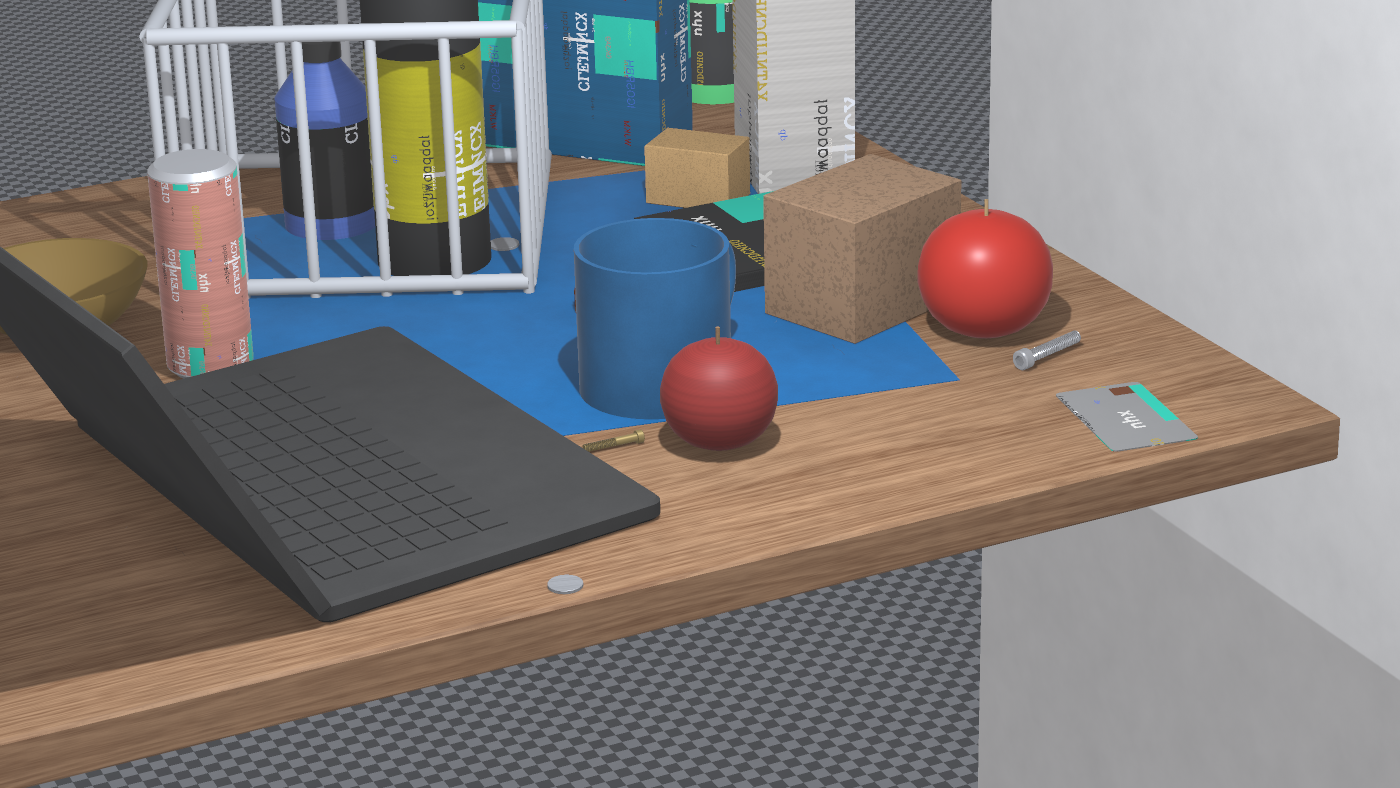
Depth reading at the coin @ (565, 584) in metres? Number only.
1.6
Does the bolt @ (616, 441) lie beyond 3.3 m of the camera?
No
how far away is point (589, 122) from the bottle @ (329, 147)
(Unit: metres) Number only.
0.2
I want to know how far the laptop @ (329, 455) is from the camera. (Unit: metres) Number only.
1.7
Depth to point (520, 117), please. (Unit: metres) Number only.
1.9
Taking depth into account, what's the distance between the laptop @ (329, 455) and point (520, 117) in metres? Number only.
0.3
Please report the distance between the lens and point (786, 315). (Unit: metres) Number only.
1.9
